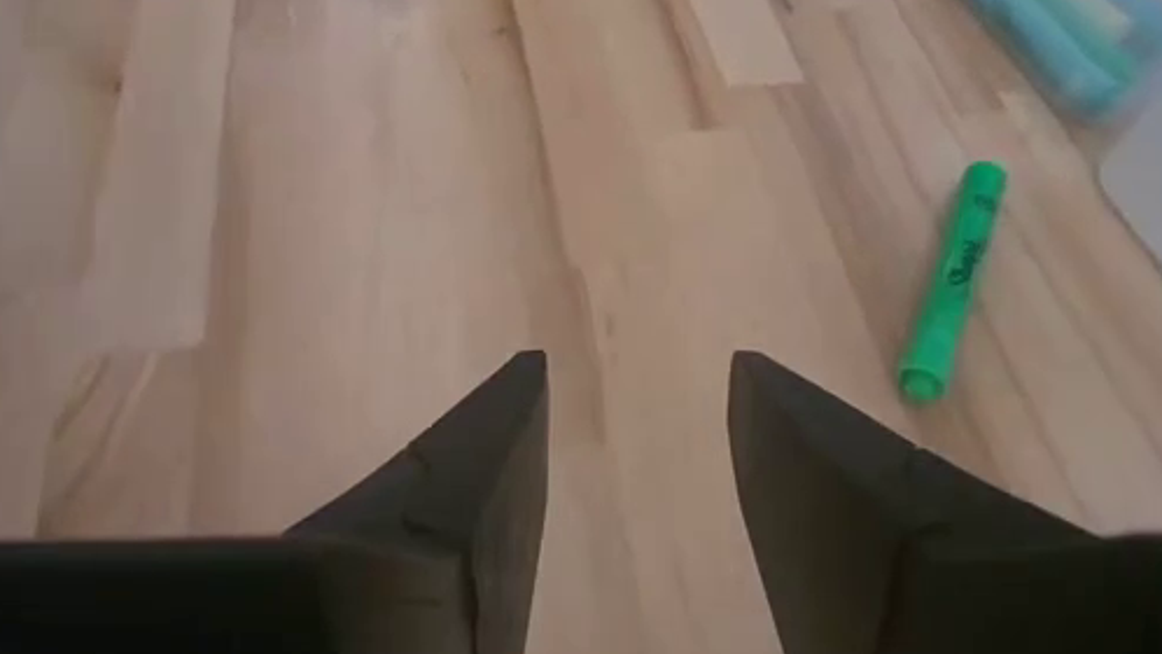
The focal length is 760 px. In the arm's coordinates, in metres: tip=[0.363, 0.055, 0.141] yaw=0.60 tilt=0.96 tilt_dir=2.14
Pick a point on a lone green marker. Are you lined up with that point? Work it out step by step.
Lone green marker: at (946, 281)
Where the gripper would land if it went straight down: (585, 593)
Offset right in the image: about 0.140 m
Offset up in the image: about 0.113 m
Image right, in the arm's axes = (cos(yaw), sin(yaw)) = (cos(0.60), sin(0.60)) = (0.825, 0.565)
Image up, in the arm's axes = (-sin(yaw), cos(yaw)) = (-0.565, 0.825)
Move = offset right * image right + offset up * image up = 0.140 * (0.825, 0.565) + 0.113 * (-0.565, 0.825) = (0.052, 0.172) m
Goal = tip + move = (0.363, 0.055) + (0.052, 0.172) = (0.415, 0.227) m
Length of the move = sqrt(0.052^2 + 0.172^2) = 0.180 m
Lined up (within 0.02 m)? 0.180 >= 0.02, so no
